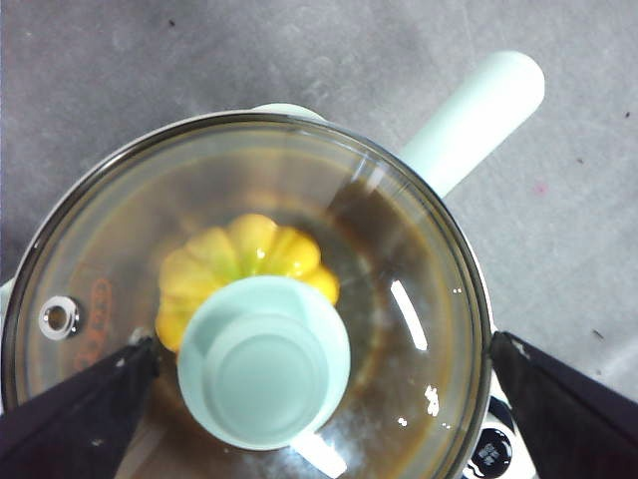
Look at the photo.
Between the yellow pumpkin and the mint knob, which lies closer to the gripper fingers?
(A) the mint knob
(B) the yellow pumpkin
(A)
